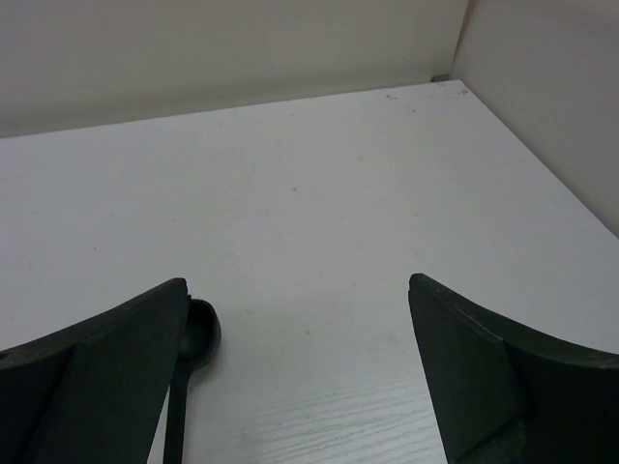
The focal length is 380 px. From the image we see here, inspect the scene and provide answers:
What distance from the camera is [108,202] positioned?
36.5cm

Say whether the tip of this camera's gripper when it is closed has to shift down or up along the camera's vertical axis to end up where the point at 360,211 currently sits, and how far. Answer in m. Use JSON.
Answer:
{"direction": "up", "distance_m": 0.041}

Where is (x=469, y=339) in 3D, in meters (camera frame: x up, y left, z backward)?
(-0.025, -0.038, -0.092)

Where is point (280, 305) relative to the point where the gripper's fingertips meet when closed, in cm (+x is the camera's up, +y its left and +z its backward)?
(-3.5, 1.8, -13.9)

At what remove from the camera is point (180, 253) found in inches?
12.69

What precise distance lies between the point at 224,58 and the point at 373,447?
0.449 m

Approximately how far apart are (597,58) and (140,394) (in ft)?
1.365

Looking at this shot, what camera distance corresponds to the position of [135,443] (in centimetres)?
10.4

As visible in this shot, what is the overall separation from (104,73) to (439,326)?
49.9 centimetres

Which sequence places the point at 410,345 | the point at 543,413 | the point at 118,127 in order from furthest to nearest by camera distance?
the point at 118,127 > the point at 410,345 > the point at 543,413

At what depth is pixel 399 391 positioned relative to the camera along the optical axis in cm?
24.6

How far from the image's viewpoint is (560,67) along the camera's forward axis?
0.362m

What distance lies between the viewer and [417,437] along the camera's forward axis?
22.8 centimetres

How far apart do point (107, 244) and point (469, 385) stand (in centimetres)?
32.3

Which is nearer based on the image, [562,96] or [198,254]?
[198,254]

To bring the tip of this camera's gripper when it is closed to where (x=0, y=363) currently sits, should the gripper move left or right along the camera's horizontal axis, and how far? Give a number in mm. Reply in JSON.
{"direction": "left", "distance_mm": 51}

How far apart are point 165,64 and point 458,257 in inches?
15.92

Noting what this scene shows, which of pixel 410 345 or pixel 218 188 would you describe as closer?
pixel 410 345

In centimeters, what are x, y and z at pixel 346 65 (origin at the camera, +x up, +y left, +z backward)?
(22.9, -4.8, -51.4)

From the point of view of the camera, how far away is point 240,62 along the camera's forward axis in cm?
48.0

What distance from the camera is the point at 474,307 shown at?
104mm

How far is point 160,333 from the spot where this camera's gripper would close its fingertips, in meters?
0.053

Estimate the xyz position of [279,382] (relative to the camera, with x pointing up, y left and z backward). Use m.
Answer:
(-0.097, 0.021, -0.251)

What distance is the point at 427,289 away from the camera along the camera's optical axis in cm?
12.5

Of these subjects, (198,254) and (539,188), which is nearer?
(198,254)

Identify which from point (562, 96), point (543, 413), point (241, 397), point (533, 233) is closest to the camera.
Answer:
point (543, 413)

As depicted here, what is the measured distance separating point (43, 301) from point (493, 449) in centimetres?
32.7
